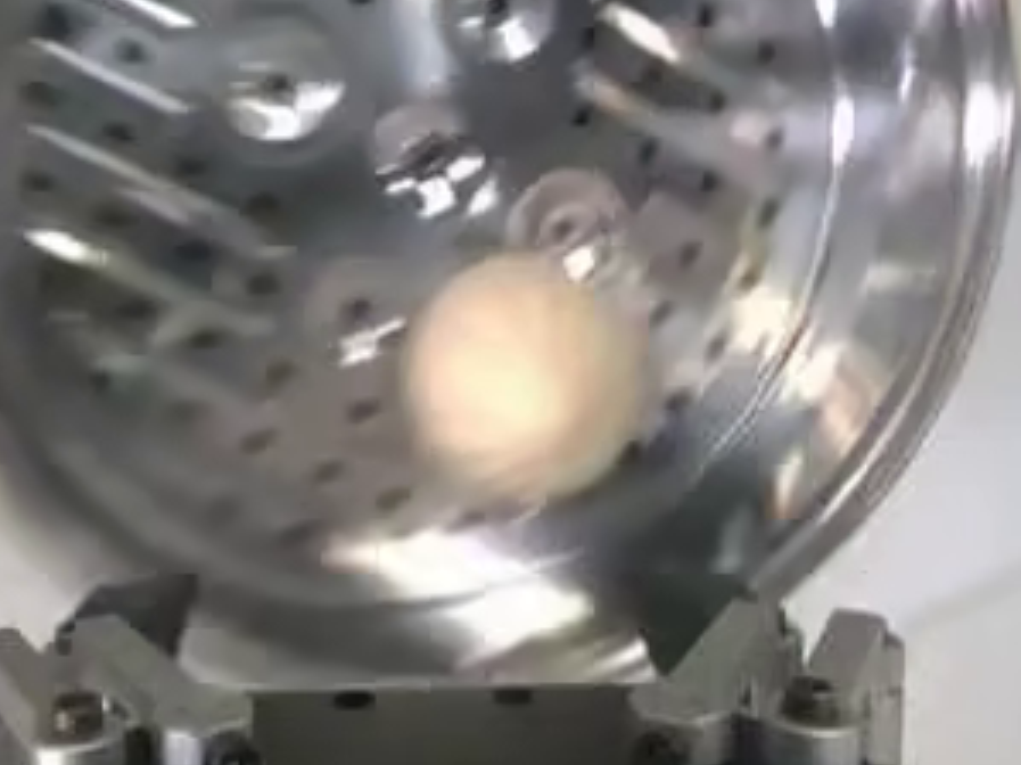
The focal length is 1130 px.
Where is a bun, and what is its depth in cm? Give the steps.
Position in the image: (513, 373)
Edge pixels: (428, 298), (614, 465)
Apparent size = √((614 - 428)² + (465 - 298)²) = 250 px
True size ≈ 7.6 cm
Distance = focal length · true size / apparent size = 1130 · 7.6 / 250 = 34.4 cm
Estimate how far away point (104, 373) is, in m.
0.351
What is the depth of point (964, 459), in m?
0.594
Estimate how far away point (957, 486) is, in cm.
59.6
